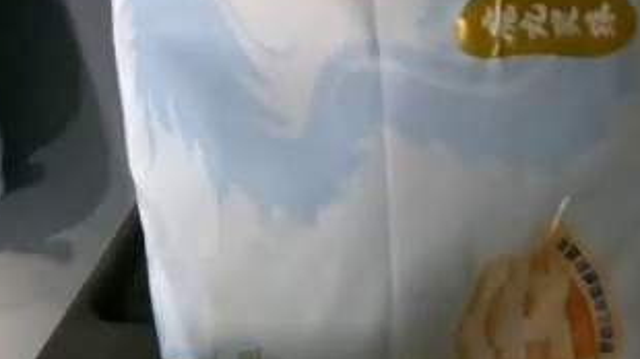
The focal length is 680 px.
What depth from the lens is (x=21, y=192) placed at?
20.1 cm

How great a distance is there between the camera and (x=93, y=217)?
208 millimetres

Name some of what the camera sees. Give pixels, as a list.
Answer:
- pack (391, 128)

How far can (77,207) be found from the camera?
0.21 m

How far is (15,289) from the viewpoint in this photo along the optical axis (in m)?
0.20

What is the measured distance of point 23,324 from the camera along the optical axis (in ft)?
0.65
